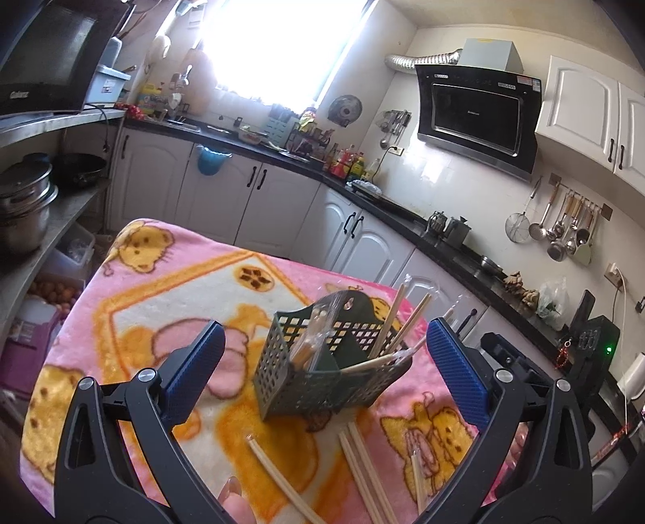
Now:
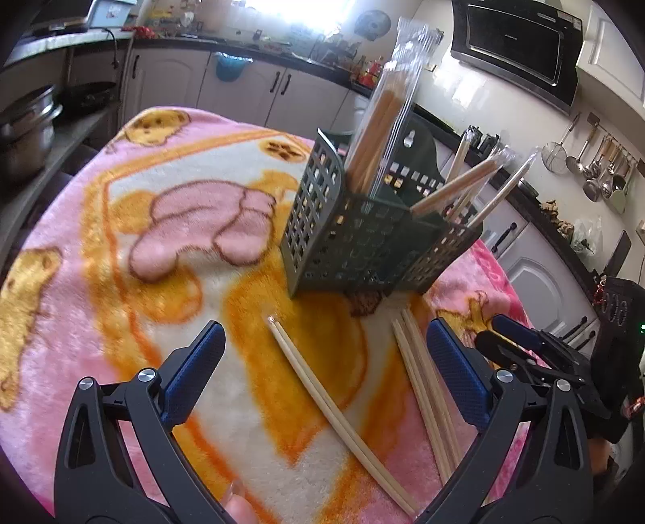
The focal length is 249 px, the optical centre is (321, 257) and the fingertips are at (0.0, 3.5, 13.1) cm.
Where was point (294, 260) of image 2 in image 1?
[263, 398]
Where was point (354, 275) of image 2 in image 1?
[307, 405]
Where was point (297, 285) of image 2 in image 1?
[266, 413]
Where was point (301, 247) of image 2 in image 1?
[267, 392]
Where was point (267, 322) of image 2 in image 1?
[247, 440]
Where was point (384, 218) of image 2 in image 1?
[322, 378]
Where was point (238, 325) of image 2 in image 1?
[227, 441]
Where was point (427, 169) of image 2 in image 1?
[365, 318]
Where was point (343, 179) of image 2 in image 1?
[289, 366]
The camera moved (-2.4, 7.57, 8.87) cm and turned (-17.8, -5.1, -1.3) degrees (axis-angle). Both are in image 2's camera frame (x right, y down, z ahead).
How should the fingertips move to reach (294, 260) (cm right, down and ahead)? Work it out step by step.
Match in image 1: (263, 398)
Lens distortion: too large to triangulate
Depth ≈ 21.0 cm
Right of the camera = (x − centre x) × depth ÷ focal length = (294 − 321) × 21.0 ÷ 249 = -2.3 cm
Down from the camera = (y − centre y) × depth ÷ focal length = (260 − 257) × 21.0 ÷ 249 = 0.3 cm
Offset = (right, down, depth) − fingertips = (-2.3, 0.3, 21.0) − (0.0, 3.5, 13.1) = (-2.3, -3.2, 7.9) cm
Between the fingers? no
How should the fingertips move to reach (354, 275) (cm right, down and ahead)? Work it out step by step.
Match in image 1: (307, 405)
Lens distortion: too large to triangulate
Depth ≈ 22.1 cm
Right of the camera = (x − centre x) × depth ÷ focal length = (354 − 321) × 22.1 ÷ 249 = 2.9 cm
Down from the camera = (y − centre y) × depth ÷ focal length = (275 − 257) × 22.1 ÷ 249 = 1.6 cm
Offset = (right, down, depth) − fingertips = (2.9, 1.6, 22.1) − (0.0, 3.5, 13.1) = (2.9, -1.9, 9.0) cm
Between the fingers? no
